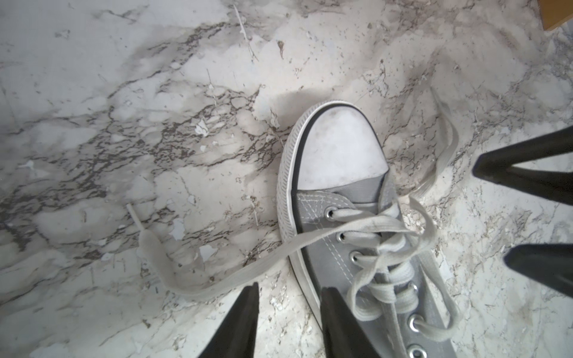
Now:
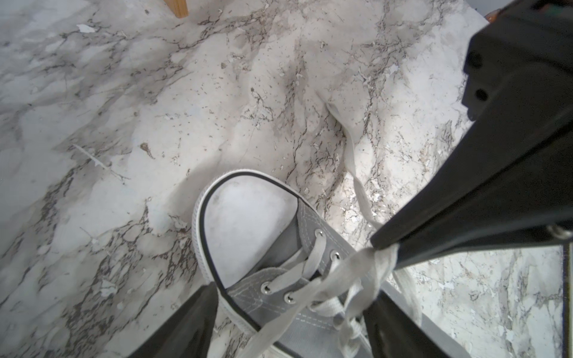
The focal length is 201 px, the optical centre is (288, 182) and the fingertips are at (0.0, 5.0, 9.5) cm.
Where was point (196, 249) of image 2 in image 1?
[292, 142]
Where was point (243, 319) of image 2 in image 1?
[294, 225]
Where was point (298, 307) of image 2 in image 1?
[343, 247]
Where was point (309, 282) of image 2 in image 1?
[369, 234]
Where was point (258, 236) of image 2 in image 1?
[350, 166]
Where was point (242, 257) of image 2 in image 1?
[328, 172]
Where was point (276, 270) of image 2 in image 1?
[349, 203]
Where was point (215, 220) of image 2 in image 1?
[324, 129]
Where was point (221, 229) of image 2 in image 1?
[324, 139]
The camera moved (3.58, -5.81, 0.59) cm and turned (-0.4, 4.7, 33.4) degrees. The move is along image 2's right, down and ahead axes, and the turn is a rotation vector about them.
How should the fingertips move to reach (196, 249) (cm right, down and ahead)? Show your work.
Same point in image 1: (292, 142)
Lens distortion: small
Without the rotation = (292, 142) rotated by (0.4, -4.7, -33.4) degrees = (253, 149)
Shift in y = 149 − 249 = -100 px
Pixels from centre = 149 − 182 = -33 px
Depth = (focal length × move down − pixels from centre × move ahead) / shift = (201 × (-5.81) − (-33) × 0.59) / (-100) = (-1167.81 − (-19.47)) / (-100) = -1148.34 / (-100) = 11.5 cm
Right of the camera ≈ -5.3 cm
Down from the camera ≈ 3.6 cm
From the fingertips = (right, down, depth) − fingertips = (-5.3, 3.6, 11.5) − (0.0, 5.0, 9.5) = (-5.3, -1.4, 2.0) cm
Between the fingers? no
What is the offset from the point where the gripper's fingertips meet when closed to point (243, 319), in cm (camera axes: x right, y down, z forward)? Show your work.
Same point in image 1: (294, 225)
Lens distortion: small
Without the rotation = (294, 225) rotated by (0.4, -4.7, -33.4) degrees = (301, 218)
Shift in y = 218 − 319 = -101 px
Pixels from centre = 218 − 182 = 36 px
Depth = (focal length × move down − pixels from centre × move ahead) / shift = (201 × (-5.81) − 36 × 0.59) / (-101) = (-1167.81 − 21.24) / (-101) = -1189.05 / (-101) = 11.8 cm
Right of the camera ≈ -2.7 cm
Down from the camera ≈ 7.6 cm
From the fingertips = (right, down, depth) − fingertips = (-2.7, 7.6, 11.8) − (0.0, 5.0, 9.5) = (-2.7, 2.6, 2.3) cm
Between the fingers? no
